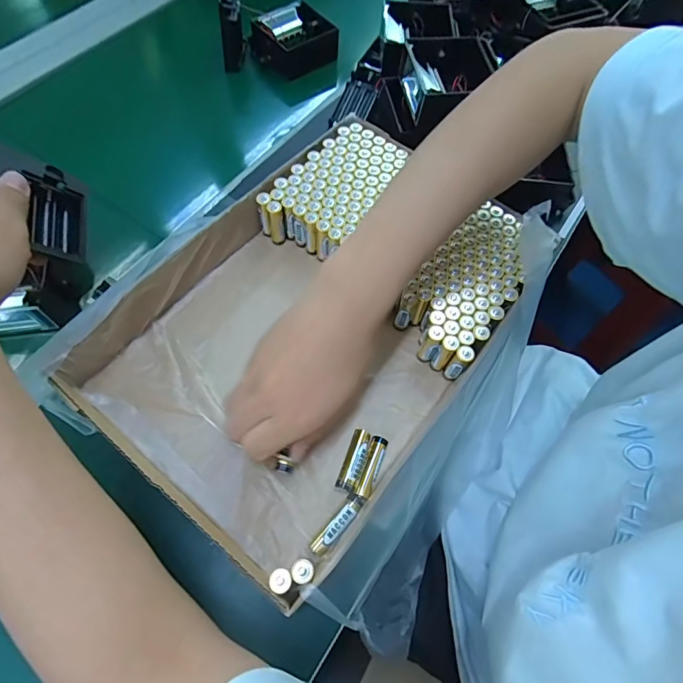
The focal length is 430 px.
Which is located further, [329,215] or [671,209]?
[329,215]

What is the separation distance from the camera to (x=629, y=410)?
0.858 ft

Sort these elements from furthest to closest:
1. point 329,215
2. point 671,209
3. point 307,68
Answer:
point 307,68
point 329,215
point 671,209

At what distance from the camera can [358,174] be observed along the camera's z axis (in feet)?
1.391

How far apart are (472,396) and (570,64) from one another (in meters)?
0.258

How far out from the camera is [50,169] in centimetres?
35.7

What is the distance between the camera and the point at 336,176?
16.63 inches

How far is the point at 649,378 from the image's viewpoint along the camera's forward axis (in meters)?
0.279

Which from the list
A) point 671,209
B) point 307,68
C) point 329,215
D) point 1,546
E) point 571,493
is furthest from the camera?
point 307,68

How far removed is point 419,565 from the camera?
14.82 inches

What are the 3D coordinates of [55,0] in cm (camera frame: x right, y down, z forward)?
(-87.4, -104.4, 131.4)

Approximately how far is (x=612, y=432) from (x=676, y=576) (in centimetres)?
8.8

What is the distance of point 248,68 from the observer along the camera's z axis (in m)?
0.597

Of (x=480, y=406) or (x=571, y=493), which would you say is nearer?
(x=571, y=493)

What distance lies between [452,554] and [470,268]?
0.871 ft

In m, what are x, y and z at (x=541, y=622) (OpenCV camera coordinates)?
(0.112, 0.158, 0.241)

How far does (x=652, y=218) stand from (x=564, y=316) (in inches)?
46.00

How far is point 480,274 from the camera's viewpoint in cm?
37.8

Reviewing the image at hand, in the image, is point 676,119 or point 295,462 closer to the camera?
point 676,119

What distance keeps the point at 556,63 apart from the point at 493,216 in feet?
0.426

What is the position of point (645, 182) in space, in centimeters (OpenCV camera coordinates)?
(19.0, -10.0, 26.9)

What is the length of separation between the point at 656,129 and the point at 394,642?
394 millimetres

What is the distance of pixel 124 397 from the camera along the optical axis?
362mm
